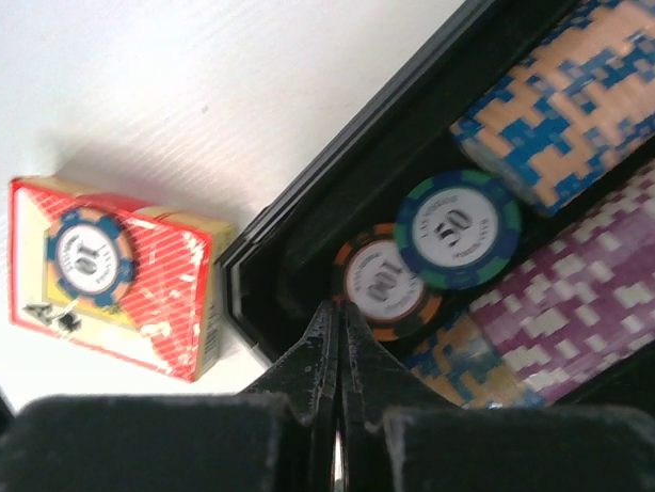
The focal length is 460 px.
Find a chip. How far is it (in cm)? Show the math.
Location: (458, 228)
Opposite edges: (402, 257), (514, 201)
Apparent size = √((514 - 402)² + (257 - 201)²) = 125 px
Physical size ≈ 3.9 cm
Depth = focal length · physical size / apparent size = 460 · 3.9 / 125 = 14.4 cm
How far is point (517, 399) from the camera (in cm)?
13.2
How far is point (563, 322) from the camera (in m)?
0.12
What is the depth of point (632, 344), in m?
0.12
